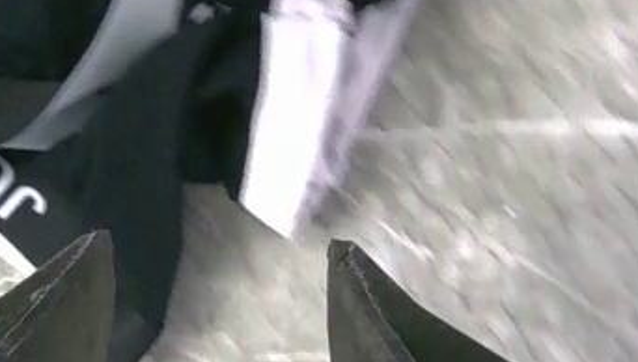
1. Which one is deeper in the image, pixel [273, 211] or pixel [235, 252]?
Pixel [235, 252]
2. Distance from camera: which is greater, pixel [55, 318] or pixel [577, 327]?
Pixel [577, 327]
3. Depth estimate for pixel [122, 178], please. [inches] No need to be exact. Write numbers in words.
Nine inches
4. Let me know whether pixel [459, 334] is farther from the camera than 7.2 inches. Yes or no?
No
5. I want to know how far pixel [594, 71] is from the camera. [inches] No need to be exact. Write numbers in words.
Nine inches
